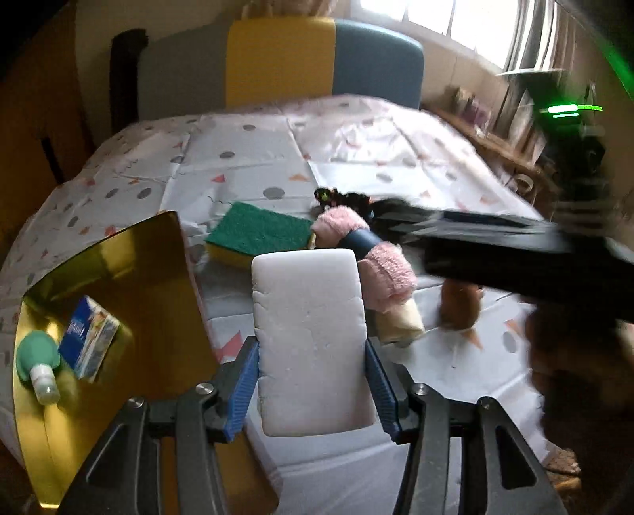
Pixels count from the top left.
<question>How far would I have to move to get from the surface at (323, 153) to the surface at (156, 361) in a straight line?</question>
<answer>Straight line: 44.2 cm.</answer>
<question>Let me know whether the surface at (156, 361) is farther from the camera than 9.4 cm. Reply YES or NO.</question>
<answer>YES.</answer>
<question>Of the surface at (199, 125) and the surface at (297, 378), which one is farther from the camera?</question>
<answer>That's the surface at (199, 125).</answer>
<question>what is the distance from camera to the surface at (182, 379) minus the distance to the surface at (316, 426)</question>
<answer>The gap is 7.7 cm.</answer>
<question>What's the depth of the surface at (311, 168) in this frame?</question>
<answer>I'd say 38.6 cm.</answer>
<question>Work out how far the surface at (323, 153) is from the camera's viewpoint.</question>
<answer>43.6 cm or so.</answer>
